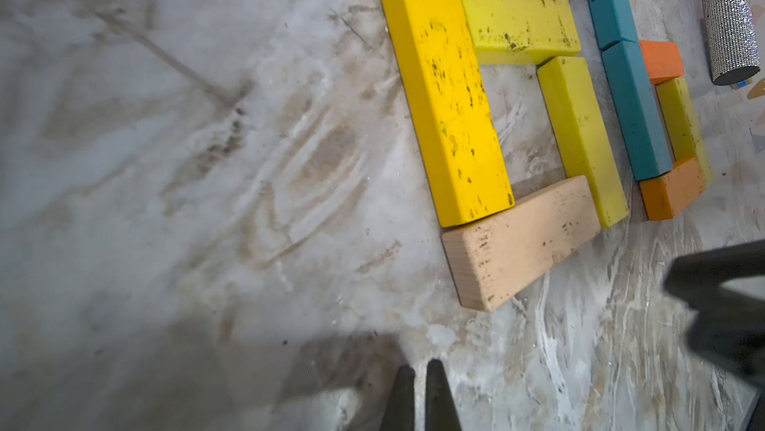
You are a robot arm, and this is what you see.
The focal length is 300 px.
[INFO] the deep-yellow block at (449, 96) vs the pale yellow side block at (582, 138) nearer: the deep-yellow block
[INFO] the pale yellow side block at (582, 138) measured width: 1.2 in
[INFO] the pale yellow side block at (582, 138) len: 3.5 in
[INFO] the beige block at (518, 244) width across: 1.1 in
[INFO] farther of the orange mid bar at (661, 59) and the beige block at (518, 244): the orange mid bar
